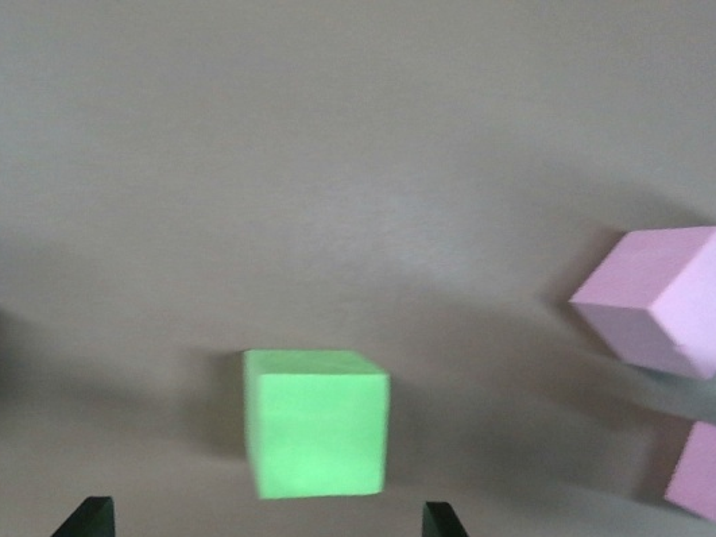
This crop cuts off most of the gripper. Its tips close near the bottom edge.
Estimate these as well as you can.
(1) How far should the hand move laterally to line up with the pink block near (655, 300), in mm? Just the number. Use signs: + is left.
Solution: -194
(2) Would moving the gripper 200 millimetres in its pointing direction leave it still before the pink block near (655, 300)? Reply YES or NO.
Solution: NO
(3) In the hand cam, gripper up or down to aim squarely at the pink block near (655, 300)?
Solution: up
